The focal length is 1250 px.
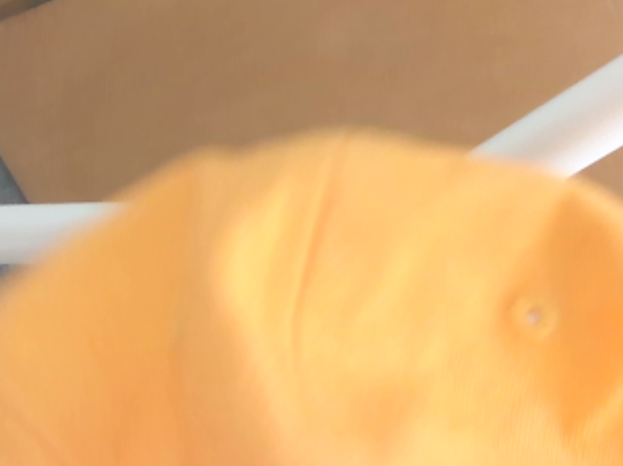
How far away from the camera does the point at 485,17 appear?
1663mm

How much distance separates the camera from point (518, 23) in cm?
165.0

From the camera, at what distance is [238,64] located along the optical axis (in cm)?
184.0

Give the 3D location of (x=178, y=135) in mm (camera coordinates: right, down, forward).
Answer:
(-206, -152, 1932)

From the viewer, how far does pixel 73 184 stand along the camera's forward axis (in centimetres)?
204.9

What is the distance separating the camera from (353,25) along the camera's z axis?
1743mm

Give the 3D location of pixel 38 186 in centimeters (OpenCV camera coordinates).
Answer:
(-45.2, -7.7, 207.8)

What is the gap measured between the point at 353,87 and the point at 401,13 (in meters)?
0.138

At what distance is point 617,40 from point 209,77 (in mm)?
609

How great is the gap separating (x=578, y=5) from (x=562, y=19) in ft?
0.096

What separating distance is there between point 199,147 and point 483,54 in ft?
1.594

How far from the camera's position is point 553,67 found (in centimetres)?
165.7

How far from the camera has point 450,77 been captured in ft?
5.648

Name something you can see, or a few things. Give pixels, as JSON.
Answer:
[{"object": "cap", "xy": [454, 434]}]

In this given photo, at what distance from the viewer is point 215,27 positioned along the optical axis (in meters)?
1.828

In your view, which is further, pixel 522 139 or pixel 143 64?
pixel 143 64
